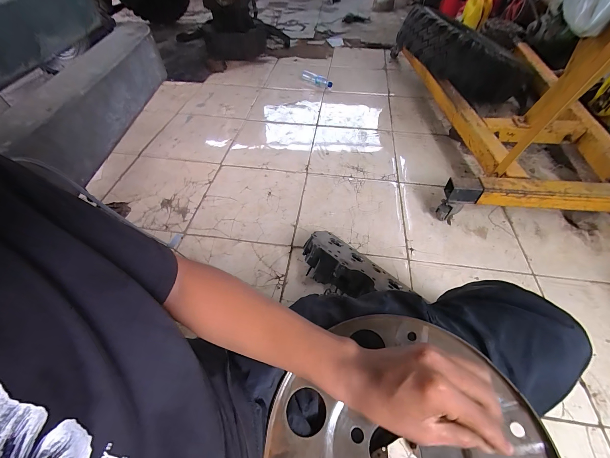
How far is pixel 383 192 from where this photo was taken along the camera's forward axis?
1111 millimetres

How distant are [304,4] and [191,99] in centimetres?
103.8

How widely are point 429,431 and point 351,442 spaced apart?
3.46 inches

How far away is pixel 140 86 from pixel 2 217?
0.44 m

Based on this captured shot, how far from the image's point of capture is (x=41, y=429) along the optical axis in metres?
0.17

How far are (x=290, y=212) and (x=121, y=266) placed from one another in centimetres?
81.7

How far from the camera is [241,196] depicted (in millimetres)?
1098

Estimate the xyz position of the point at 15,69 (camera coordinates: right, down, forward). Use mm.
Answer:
(-457, -252, 414)

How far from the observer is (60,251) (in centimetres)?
20.0

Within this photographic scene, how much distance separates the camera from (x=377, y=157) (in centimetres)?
126.5

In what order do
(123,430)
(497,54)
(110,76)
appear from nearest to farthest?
(123,430), (110,76), (497,54)

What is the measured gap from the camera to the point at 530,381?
10.87 inches

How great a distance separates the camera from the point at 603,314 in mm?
768

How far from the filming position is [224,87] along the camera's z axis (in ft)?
5.02

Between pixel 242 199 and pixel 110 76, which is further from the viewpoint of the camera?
pixel 242 199

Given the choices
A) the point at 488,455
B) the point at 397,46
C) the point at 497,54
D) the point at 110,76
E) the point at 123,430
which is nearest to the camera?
the point at 123,430

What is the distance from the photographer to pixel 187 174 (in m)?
1.17

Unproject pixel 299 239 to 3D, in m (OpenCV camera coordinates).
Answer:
(-0.020, 0.039, 0.947)

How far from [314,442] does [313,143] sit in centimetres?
124.1

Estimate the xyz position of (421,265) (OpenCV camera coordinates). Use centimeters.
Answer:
(39.6, 12.3, 89.0)

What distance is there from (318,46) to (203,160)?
1456mm

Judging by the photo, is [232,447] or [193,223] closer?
[232,447]

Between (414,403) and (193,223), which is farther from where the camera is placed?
(193,223)
